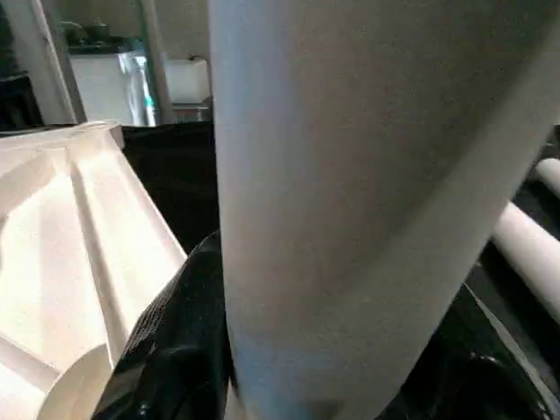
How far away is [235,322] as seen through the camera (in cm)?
7.0

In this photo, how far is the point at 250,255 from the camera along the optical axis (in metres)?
0.06

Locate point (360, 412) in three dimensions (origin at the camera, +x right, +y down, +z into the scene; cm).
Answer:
(1.7, 4.2, 7.2)

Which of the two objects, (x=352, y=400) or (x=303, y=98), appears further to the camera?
(x=352, y=400)

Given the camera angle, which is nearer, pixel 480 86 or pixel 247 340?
pixel 480 86

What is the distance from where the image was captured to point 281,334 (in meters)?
0.06

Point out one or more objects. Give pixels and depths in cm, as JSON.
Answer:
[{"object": "leg", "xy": [353, 175], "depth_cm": 4.8}]

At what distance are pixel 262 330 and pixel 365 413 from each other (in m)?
0.03

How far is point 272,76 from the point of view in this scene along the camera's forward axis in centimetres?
4.6

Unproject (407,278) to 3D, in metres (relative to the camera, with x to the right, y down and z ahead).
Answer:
(0.020, 0.011, 0.056)

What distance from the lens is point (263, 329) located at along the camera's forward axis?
6.5 centimetres

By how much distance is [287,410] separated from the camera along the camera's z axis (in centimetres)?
7.2

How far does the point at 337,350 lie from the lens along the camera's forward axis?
0.207 feet

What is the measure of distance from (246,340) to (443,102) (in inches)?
2.11

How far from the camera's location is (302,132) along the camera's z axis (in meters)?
0.05

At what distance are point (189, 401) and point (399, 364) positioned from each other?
40 mm

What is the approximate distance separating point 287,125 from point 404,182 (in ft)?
0.06
